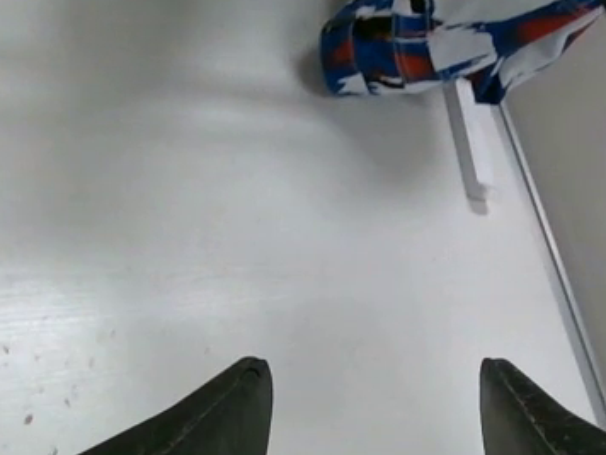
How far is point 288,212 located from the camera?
611 millimetres

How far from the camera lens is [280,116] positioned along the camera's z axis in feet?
2.151

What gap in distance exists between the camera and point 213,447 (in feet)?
0.336

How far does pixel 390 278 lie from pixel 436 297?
0.058 meters

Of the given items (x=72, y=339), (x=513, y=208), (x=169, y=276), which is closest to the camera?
(x=72, y=339)

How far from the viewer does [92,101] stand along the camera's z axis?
0.560 m

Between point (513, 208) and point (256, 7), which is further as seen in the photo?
point (513, 208)

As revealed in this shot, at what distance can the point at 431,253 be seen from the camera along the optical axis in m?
0.682

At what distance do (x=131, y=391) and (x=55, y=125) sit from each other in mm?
208

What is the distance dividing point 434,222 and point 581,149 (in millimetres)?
265

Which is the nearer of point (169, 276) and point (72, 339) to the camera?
point (72, 339)

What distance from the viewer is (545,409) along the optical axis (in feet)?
0.329

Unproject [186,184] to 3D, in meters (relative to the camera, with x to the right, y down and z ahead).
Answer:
(-0.093, -0.033, 0.569)

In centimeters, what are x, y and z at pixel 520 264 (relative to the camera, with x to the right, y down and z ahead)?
(25.1, 4.2, 74.8)

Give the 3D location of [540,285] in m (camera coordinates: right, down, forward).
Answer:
(0.279, 0.067, 0.754)

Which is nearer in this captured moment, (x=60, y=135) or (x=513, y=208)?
(x=60, y=135)

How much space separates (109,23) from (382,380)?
38.1cm

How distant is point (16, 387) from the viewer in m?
0.435

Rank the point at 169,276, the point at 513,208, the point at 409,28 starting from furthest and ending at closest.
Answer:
the point at 513,208
the point at 409,28
the point at 169,276

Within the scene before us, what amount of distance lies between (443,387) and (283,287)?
0.184 m

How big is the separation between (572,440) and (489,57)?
0.536 meters

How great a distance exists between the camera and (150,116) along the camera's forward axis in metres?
0.581

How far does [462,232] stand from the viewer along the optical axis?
719 millimetres
